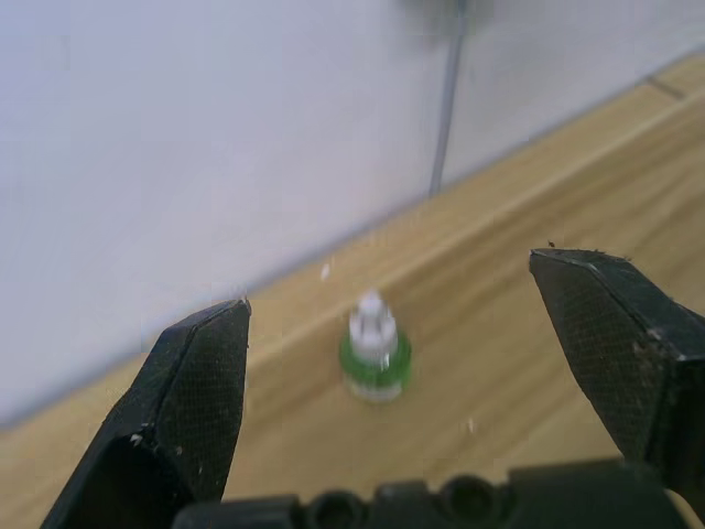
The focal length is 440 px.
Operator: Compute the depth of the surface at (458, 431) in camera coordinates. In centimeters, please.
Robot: Around 26cm
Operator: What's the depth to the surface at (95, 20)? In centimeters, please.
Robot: Around 17cm
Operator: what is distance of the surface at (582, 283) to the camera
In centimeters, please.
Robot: Around 8cm
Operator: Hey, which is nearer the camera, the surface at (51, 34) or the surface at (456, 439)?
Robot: The surface at (51, 34)
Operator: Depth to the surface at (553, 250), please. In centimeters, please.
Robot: Around 10cm
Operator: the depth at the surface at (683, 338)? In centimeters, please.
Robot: Around 6cm
